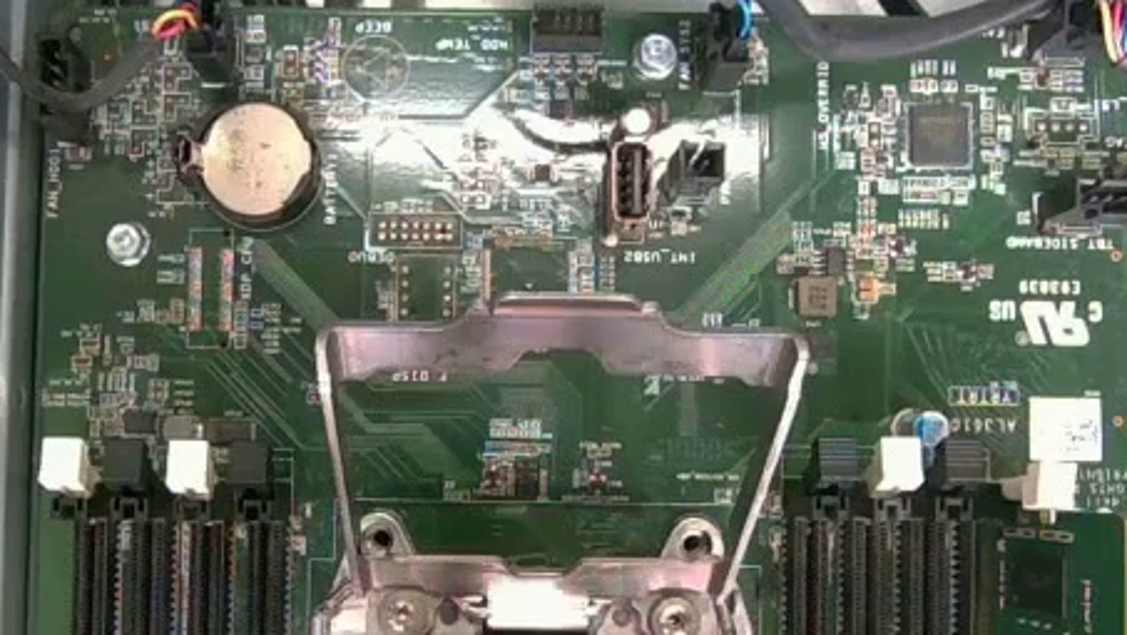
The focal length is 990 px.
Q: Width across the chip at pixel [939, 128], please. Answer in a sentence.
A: The true width of the chip at pixel [939, 128] is 0.012 metres.
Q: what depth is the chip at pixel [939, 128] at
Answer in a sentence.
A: From where the picture was taken, the chip at pixel [939, 128] is about 0.177 metres away.
